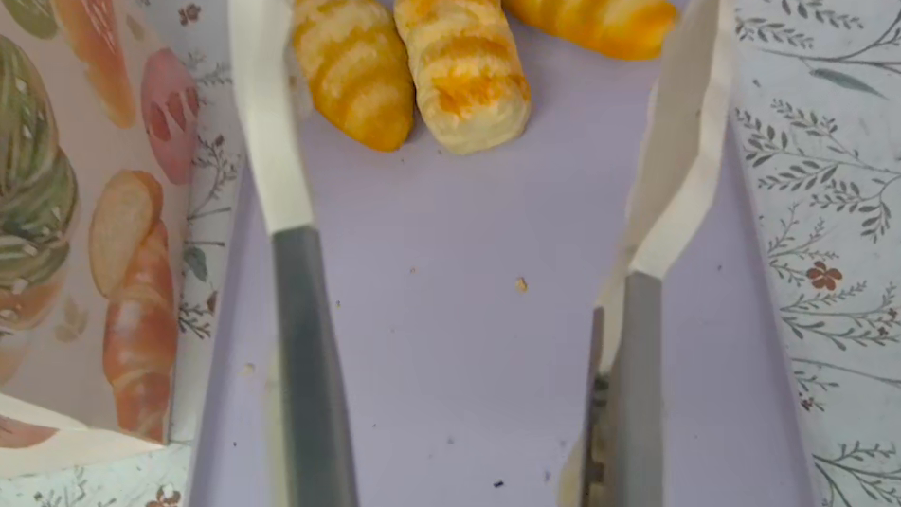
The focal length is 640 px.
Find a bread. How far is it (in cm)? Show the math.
Pixel: (447, 9)
Opposite edges: (410, 66), (511, 33)
Apparent size = sqrt((511 - 410)^2 + (66 - 33)^2) = 106 px
True size: about 5.5 cm
Distance from the camera = focal length * true size / apparent size = 640 * 5.5 / 106 = 33.2 cm
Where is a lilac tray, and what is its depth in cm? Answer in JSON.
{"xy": [466, 352], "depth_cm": 30.6}
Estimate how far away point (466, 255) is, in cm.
32.7
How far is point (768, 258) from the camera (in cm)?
31.1
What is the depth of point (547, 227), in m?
0.33
